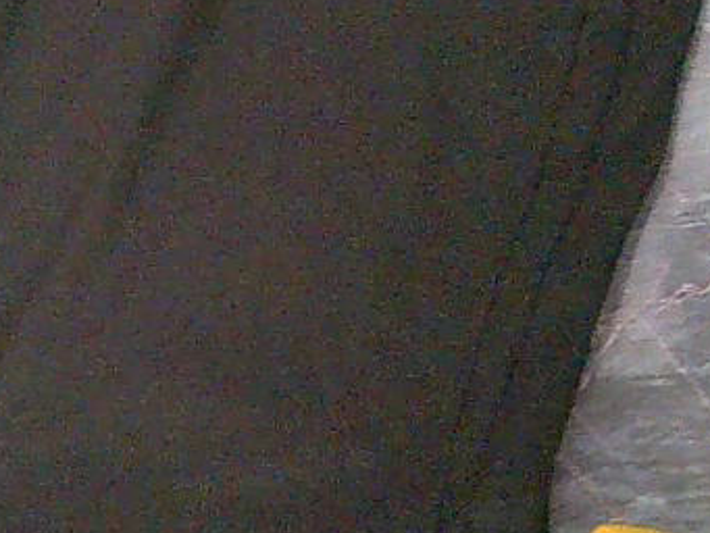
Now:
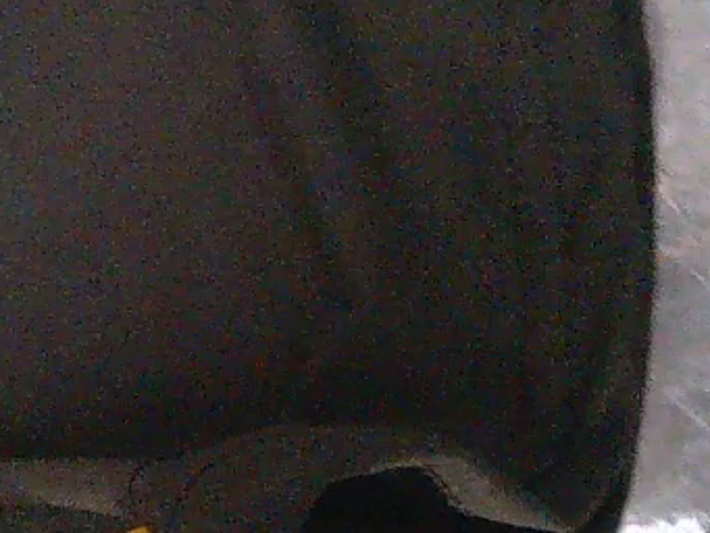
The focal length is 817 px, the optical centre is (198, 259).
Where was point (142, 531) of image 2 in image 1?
on the gripper
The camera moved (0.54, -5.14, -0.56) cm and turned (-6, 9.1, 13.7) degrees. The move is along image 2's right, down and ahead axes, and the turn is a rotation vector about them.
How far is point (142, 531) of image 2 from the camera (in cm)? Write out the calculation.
In image 1: it moves with the camera, so can't triangulate
Depth by eye ≈ 8.8 cm
